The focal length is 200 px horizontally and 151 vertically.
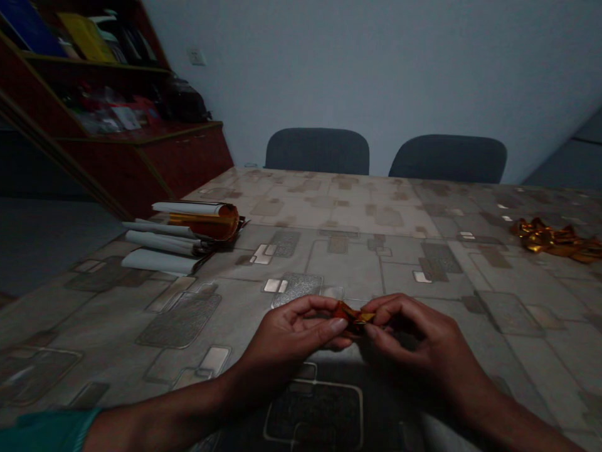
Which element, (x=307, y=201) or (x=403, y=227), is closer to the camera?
(x=403, y=227)

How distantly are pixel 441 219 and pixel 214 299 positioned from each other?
0.51m

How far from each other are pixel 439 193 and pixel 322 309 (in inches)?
23.19

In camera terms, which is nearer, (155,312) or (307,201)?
(155,312)

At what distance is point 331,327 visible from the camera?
0.629ft

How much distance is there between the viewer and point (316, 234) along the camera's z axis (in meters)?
0.42

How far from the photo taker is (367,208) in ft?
1.64

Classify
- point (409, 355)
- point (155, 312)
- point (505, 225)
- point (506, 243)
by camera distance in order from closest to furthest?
point (409, 355) < point (155, 312) < point (506, 243) < point (505, 225)

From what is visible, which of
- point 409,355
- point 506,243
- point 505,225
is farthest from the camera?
point 505,225

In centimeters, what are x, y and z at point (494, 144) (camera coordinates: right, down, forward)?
(68.6, -38.8, 60.7)

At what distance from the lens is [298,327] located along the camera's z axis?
226mm

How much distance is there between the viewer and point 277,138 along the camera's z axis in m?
0.77

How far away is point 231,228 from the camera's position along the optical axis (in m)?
0.41

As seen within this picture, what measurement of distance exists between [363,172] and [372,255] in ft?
1.73

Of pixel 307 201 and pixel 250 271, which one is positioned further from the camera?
pixel 307 201

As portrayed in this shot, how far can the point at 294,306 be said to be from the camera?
218 millimetres

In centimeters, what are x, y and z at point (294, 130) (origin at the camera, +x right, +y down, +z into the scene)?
(-2.1, -47.2, 74.0)

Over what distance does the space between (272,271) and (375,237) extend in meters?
0.22

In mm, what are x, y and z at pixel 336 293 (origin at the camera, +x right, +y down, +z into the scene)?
(54, 134, 293)

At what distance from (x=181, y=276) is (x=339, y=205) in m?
0.38

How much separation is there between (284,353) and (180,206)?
0.37 metres

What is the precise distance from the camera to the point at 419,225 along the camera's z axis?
428 millimetres

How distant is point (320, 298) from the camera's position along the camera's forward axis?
222 millimetres
